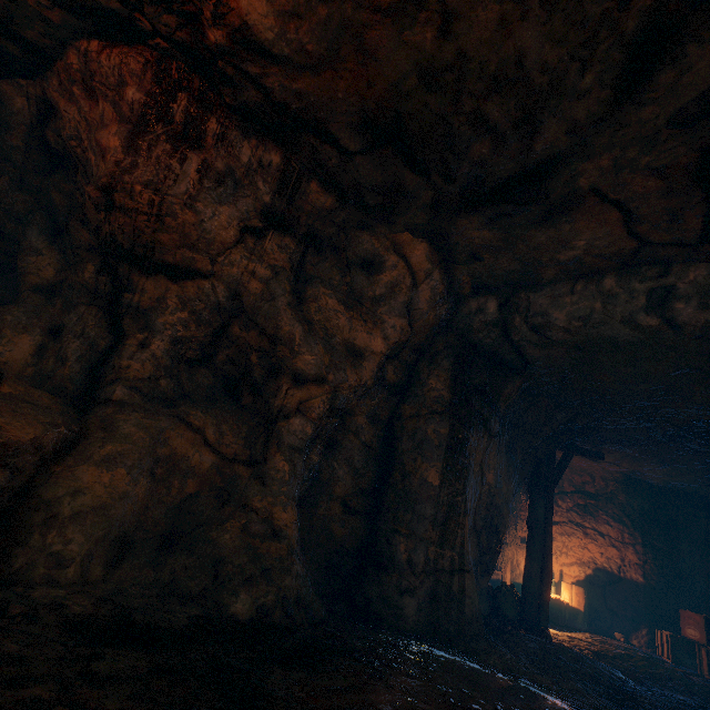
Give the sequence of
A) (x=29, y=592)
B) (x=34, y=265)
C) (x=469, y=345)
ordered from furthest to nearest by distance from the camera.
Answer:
(x=469, y=345) → (x=34, y=265) → (x=29, y=592)

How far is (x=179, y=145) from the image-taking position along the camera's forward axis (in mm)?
3748

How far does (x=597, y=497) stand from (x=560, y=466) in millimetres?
4412

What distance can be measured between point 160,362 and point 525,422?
7416mm

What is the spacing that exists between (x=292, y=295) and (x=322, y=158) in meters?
1.73

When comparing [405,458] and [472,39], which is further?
[405,458]

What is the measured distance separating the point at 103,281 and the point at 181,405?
1817 mm

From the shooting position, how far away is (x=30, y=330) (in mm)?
4316

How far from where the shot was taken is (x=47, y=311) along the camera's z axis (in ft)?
15.0

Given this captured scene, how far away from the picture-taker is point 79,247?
14.8 feet

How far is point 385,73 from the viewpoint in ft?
10.2

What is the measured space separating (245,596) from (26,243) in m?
5.31

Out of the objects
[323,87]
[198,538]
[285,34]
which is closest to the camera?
[285,34]

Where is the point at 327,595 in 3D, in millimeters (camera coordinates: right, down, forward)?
(-373, 3298, 4875)

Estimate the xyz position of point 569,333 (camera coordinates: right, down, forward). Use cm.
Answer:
(336, -34, 556)

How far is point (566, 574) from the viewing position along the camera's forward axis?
11.6 m

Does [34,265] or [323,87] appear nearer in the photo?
[323,87]

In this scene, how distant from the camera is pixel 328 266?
544cm

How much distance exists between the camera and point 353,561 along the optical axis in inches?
212

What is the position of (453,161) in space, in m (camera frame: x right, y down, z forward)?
(1.07, -2.12, 3.88)

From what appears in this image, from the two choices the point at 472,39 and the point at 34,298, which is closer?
the point at 472,39

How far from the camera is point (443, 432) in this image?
5777mm

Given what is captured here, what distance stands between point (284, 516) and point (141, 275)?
3.39 metres
